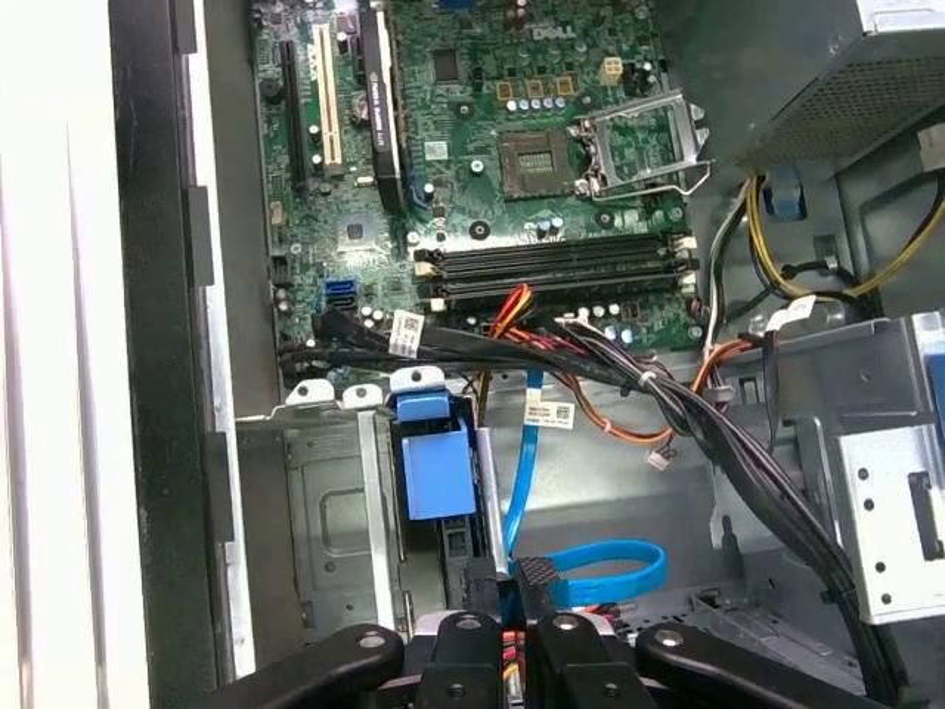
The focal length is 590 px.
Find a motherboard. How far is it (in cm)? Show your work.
Location: (502, 164)
Edge pixels: (265, 175), (706, 175)
Size in pixels = 706 - 265 = 441 px
Real size ~ 25.2 cm
Depth = focal length * real size / size in pixels = 590 * 25.2 / 441 = 33.7 cm
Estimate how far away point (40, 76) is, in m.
0.351
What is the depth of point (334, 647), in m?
0.104
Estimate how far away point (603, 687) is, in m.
0.088
